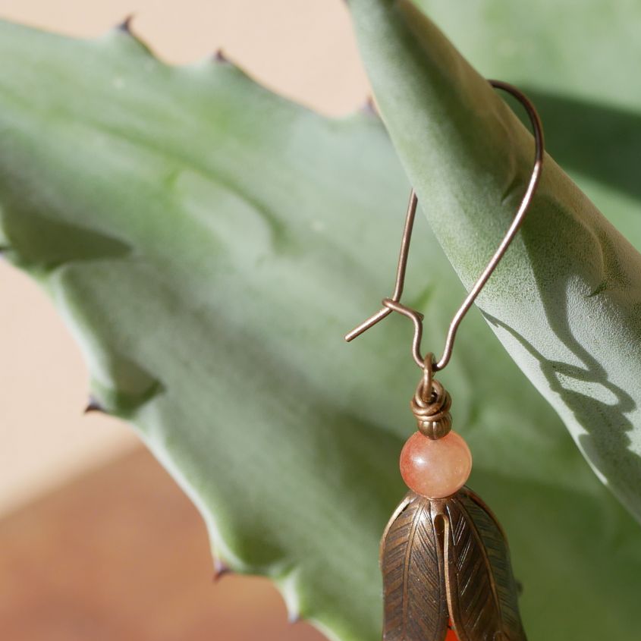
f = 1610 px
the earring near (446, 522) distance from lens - 14.1cm
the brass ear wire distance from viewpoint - 12.1cm
